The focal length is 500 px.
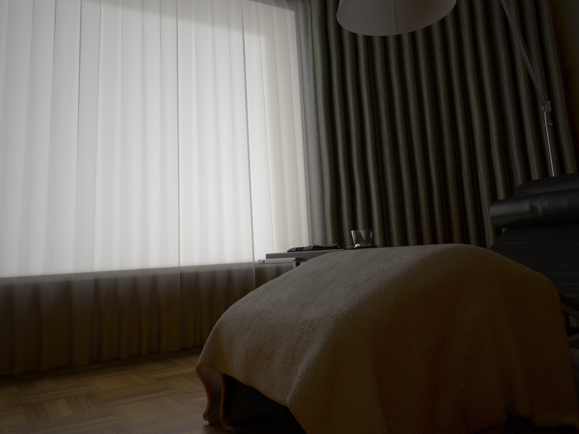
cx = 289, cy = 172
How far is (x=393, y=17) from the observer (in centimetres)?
213

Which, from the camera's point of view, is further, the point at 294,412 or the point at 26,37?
the point at 26,37

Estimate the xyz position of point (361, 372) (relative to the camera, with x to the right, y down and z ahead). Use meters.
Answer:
(0.15, 0.41, 1.03)

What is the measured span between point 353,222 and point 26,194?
6.15ft

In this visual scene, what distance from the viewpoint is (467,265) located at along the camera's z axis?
4.16 ft

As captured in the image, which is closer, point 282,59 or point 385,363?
point 385,363

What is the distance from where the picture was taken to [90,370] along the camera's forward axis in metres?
2.46

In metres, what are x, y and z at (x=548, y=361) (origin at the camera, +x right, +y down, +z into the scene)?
(0.70, 0.51, 1.34)

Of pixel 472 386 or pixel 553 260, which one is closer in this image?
pixel 472 386

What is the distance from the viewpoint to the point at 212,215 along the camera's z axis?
2935 millimetres

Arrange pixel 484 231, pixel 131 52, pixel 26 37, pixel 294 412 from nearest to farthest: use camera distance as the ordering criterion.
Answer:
pixel 294 412
pixel 26 37
pixel 131 52
pixel 484 231

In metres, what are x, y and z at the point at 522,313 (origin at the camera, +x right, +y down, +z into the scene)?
(0.63, 0.38, 1.34)

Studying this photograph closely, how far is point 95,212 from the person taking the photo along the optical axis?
2.61 meters

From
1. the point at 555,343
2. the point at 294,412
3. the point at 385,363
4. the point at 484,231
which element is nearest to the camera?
the point at 294,412

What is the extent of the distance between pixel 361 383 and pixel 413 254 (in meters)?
0.40

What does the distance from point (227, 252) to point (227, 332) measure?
152 cm

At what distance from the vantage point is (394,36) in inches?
130

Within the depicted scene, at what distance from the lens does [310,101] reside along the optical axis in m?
3.43

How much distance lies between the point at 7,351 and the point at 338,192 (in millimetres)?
2036

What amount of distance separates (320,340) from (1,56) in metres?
2.26

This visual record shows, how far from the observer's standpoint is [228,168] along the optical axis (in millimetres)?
3041

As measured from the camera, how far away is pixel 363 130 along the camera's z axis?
3.32 metres

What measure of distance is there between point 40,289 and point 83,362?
16.1 inches
